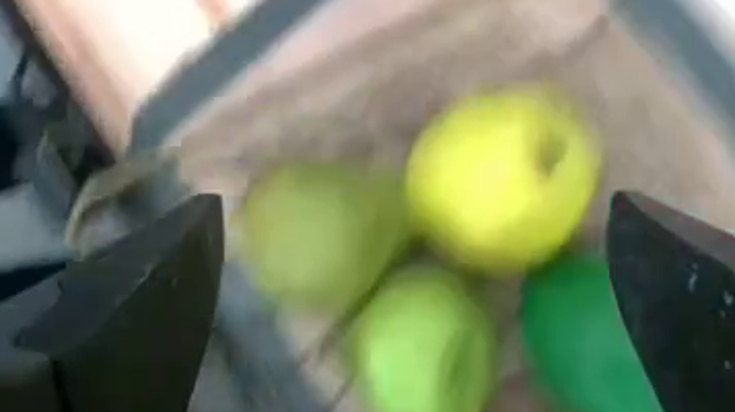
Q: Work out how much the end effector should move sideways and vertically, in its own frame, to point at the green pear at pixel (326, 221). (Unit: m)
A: left 0.021 m; down 0.091 m
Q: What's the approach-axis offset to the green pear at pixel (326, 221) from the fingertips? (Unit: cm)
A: 15.7 cm
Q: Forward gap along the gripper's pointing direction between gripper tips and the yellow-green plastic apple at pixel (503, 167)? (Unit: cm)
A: 14.2 cm
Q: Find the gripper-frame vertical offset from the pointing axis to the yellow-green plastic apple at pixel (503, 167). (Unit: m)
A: down 0.058 m
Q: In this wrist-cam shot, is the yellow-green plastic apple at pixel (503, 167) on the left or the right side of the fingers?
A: right
